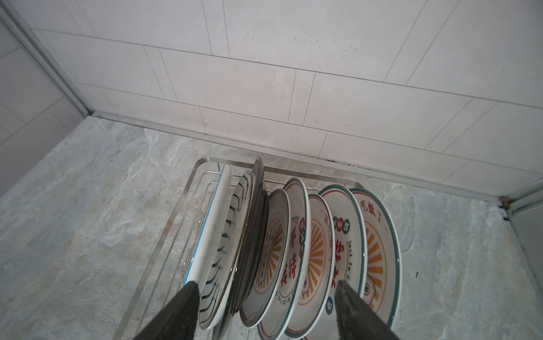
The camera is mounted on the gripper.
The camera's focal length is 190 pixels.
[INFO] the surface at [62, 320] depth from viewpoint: 32 cm
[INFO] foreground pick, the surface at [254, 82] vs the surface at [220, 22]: The surface at [220, 22]
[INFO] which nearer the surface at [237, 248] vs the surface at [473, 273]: The surface at [237, 248]
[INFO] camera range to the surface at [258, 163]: 23 cm
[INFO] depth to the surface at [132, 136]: 54 cm
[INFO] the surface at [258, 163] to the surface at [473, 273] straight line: 47 cm
